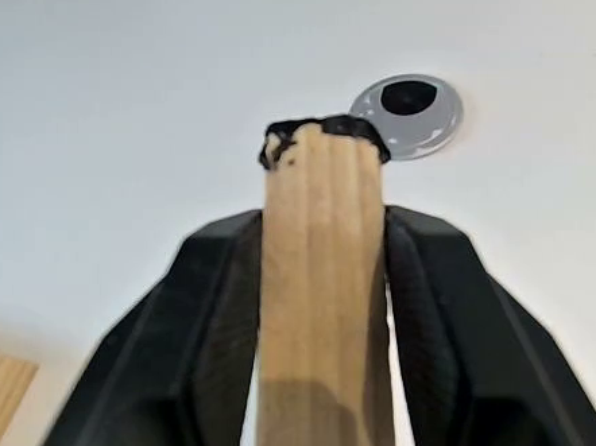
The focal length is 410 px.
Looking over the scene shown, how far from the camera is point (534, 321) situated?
0.199ft

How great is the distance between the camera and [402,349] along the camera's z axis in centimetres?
8.0

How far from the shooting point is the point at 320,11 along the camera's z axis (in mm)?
281

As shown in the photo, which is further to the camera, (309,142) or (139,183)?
(139,183)

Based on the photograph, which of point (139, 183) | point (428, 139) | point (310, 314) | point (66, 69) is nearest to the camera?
point (310, 314)

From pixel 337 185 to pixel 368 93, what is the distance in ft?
0.491

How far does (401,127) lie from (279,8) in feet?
0.517

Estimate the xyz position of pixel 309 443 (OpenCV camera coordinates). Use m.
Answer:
(0.002, 0.041, 0.078)

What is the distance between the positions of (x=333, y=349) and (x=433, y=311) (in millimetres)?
26

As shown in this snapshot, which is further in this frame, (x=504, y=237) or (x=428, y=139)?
(x=428, y=139)

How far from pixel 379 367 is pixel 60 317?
17.3 centimetres

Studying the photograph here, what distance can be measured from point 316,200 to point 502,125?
0.476ft

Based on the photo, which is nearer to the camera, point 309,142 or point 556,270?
point 309,142

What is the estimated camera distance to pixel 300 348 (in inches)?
3.26

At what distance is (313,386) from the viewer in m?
0.081

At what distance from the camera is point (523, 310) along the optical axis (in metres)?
0.062

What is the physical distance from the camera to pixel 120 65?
306 mm

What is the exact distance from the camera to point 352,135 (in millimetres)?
94

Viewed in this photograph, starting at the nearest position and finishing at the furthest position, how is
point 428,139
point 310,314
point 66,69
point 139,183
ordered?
point 310,314 < point 428,139 < point 139,183 < point 66,69

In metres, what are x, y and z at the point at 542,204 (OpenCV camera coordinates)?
(0.102, -0.008, 0.167)

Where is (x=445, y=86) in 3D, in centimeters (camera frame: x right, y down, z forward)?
(7.7, -7.2, 20.9)

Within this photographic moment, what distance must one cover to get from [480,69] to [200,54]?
18.7 centimetres

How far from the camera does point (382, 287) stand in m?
0.088
